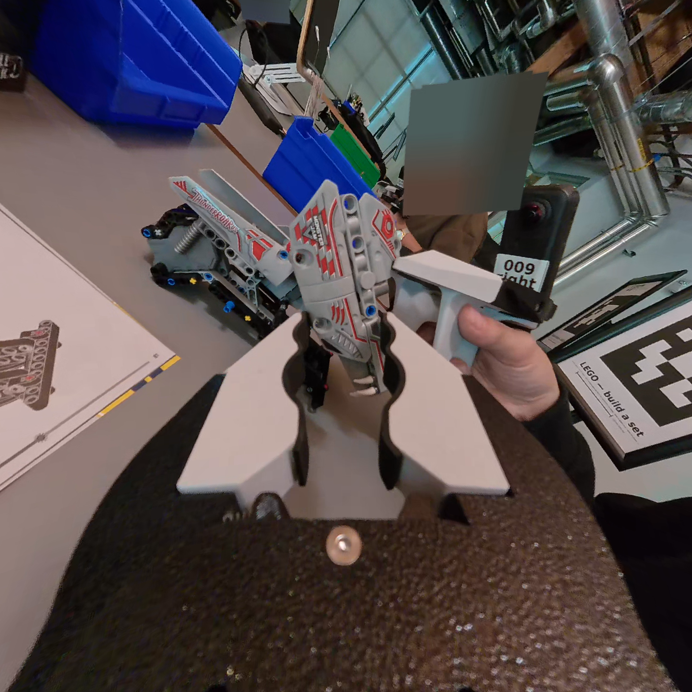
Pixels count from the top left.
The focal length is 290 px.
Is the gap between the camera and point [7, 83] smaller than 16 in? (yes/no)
Yes.
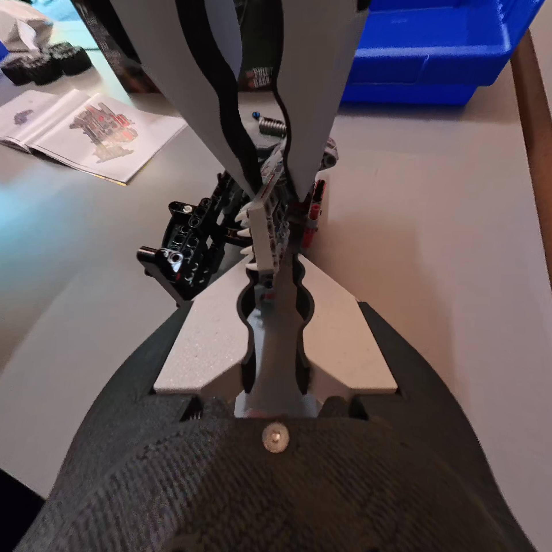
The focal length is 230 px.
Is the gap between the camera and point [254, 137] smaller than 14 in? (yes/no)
Yes.
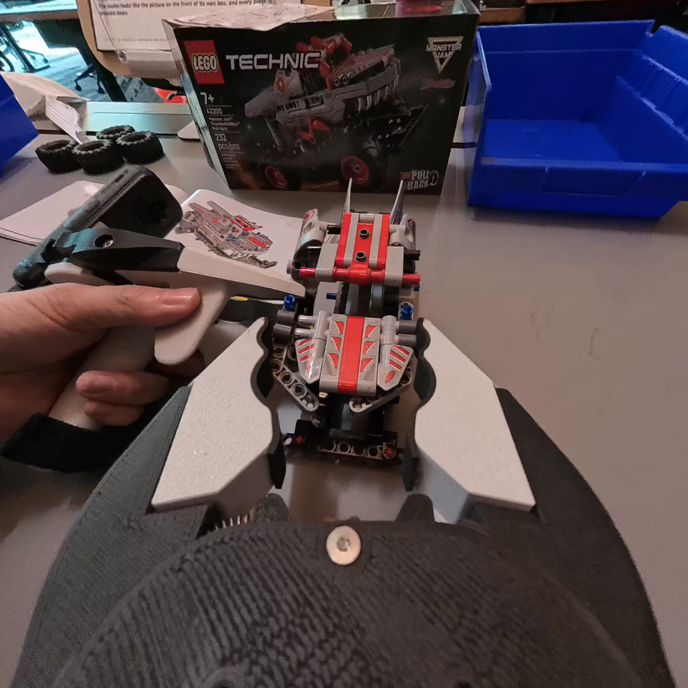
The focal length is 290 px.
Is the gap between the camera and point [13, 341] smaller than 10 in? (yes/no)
Yes.
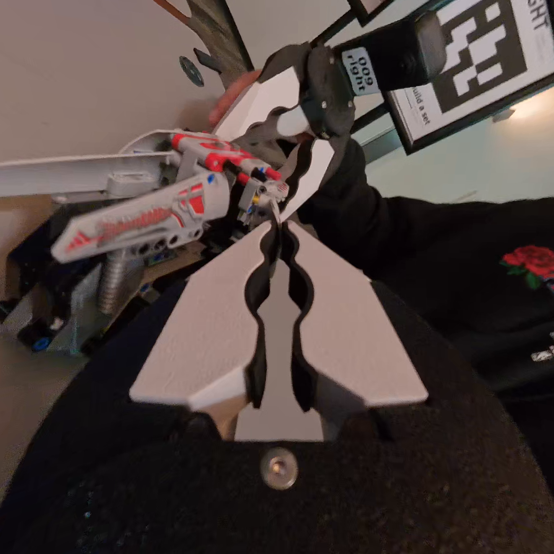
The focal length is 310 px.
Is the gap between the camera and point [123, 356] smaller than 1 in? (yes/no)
No.
